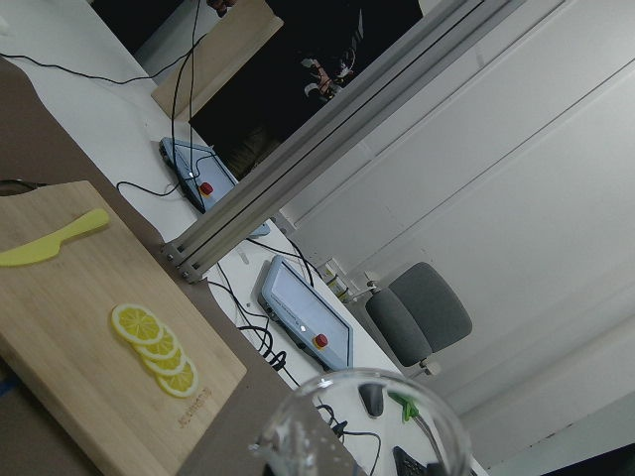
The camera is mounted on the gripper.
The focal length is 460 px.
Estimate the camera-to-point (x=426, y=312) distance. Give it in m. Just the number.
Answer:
2.35
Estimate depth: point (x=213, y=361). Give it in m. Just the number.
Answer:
0.57
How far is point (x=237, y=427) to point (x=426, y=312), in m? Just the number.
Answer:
1.92
